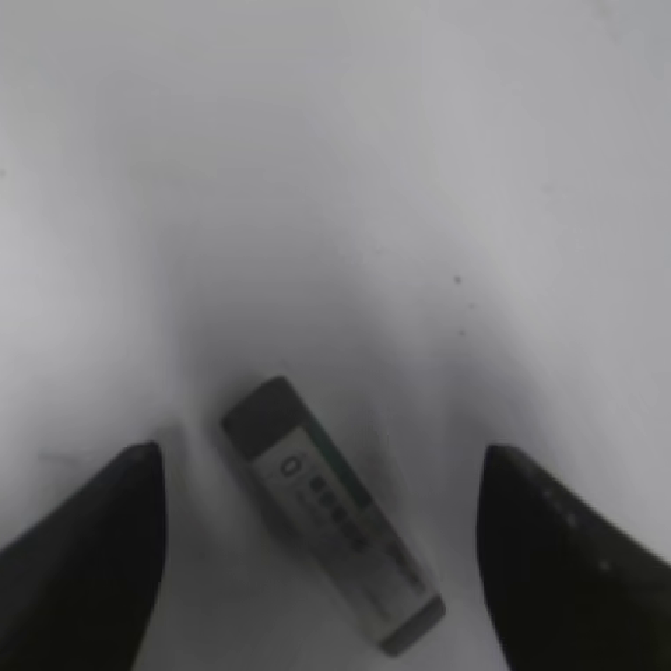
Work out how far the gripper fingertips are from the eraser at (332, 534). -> The gap is 24 millimetres.
